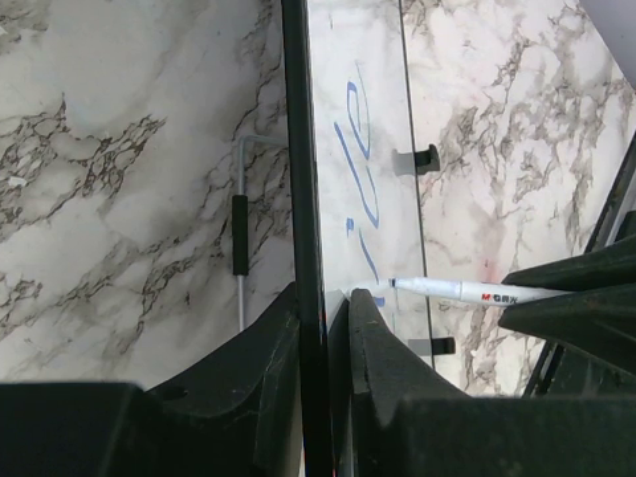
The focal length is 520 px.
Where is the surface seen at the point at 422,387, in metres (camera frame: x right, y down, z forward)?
(0.016, 0.023, 0.079)

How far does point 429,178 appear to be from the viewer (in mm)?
449

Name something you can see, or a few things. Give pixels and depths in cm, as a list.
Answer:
- marker (476, 294): 22.2 cm

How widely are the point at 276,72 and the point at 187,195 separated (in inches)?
4.71

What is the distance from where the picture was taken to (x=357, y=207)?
0.170m

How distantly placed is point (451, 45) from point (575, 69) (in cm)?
22.1

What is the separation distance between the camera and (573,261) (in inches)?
8.33

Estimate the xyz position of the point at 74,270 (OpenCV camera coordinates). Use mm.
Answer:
(-133, 18, 292)

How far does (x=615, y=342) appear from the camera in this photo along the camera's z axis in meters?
0.216

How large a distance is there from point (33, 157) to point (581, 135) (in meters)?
0.562

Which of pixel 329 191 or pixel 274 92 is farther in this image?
pixel 274 92

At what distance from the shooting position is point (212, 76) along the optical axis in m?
0.355

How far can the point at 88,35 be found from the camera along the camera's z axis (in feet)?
1.038

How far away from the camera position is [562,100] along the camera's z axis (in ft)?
1.925

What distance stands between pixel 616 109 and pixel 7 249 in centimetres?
69.2

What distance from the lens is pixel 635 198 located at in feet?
2.095

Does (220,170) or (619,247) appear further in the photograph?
(220,170)

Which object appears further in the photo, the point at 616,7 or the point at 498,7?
the point at 616,7
